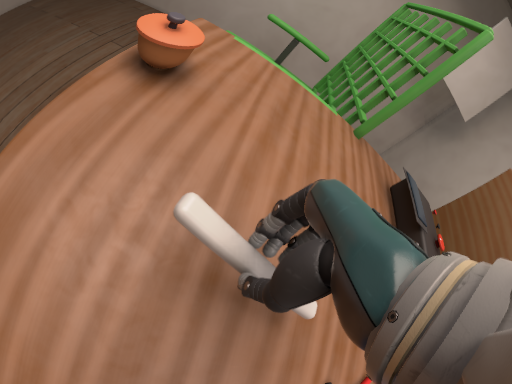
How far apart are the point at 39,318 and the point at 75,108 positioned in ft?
0.844

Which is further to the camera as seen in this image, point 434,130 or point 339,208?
point 434,130

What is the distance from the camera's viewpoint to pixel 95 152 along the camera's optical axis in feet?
0.705

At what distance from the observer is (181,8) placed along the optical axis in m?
1.684

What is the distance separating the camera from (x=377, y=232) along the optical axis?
7.9 cm

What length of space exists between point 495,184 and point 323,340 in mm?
1137

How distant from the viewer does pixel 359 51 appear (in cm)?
95.2

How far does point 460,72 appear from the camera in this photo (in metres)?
1.004

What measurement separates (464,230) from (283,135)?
3.337 ft

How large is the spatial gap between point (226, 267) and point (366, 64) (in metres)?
1.048

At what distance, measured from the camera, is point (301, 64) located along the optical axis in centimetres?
200.4

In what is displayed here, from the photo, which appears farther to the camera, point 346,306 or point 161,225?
point 161,225

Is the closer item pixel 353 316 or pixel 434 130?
pixel 353 316

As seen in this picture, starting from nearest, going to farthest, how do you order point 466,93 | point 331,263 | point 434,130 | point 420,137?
point 331,263, point 466,93, point 434,130, point 420,137

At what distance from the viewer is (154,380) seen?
14.7 centimetres

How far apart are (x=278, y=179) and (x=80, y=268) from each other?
31.0 cm

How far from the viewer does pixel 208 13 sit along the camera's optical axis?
1.717 metres

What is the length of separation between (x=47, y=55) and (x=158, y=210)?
1746 millimetres

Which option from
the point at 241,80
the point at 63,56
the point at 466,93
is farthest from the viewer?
the point at 466,93

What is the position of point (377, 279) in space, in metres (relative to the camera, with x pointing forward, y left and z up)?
(0.064, -0.041, -0.030)

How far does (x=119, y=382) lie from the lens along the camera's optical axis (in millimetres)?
127

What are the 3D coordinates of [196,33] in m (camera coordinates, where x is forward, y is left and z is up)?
(0.302, 0.101, 0.270)

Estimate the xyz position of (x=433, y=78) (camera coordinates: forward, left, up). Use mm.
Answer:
(434, -511, 327)
